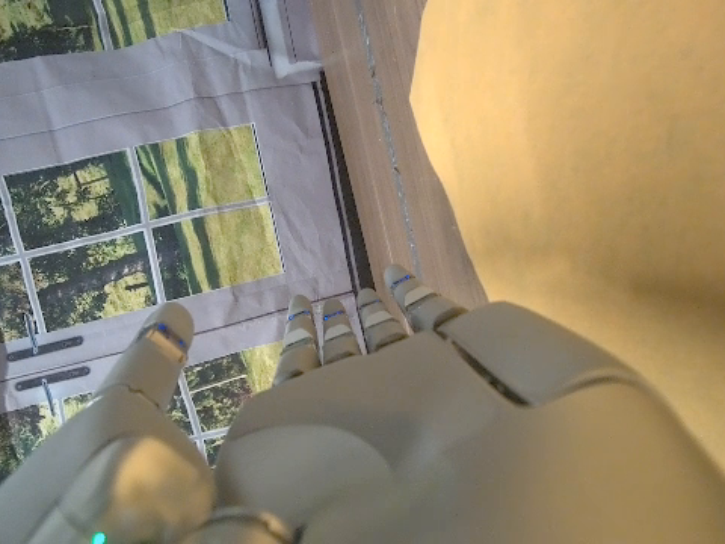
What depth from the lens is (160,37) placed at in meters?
0.506

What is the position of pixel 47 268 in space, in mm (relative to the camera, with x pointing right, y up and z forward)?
(-488, 5, 476)

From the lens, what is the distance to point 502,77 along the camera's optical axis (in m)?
0.147

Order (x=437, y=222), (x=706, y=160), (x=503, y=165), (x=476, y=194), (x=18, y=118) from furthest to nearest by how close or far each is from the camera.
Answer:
(x=18, y=118) > (x=437, y=222) > (x=476, y=194) > (x=503, y=165) > (x=706, y=160)

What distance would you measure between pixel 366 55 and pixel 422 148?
13.5cm

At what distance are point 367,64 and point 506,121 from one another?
0.220 meters

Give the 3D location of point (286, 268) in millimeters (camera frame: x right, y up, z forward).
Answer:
(-128, 5, 550)

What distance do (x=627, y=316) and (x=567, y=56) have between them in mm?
79

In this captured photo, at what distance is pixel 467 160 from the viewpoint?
0.619 ft

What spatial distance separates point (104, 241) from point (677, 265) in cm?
62.3

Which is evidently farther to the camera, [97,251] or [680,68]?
[97,251]

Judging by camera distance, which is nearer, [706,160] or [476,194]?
[706,160]

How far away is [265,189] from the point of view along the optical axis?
1.773 ft

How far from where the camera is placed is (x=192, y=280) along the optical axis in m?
0.506

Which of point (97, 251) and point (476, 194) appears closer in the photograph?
point (476, 194)

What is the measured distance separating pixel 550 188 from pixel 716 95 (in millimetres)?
54

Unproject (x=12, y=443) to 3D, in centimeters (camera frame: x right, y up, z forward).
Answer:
(-54.6, -24.6, 46.9)

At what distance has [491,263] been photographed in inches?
7.56

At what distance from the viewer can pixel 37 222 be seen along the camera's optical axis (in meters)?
0.472

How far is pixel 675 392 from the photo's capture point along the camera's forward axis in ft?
0.358

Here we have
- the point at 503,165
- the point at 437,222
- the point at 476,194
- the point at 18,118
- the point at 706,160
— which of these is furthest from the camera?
the point at 18,118

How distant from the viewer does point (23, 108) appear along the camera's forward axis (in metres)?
0.466

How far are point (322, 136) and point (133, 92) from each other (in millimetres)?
300
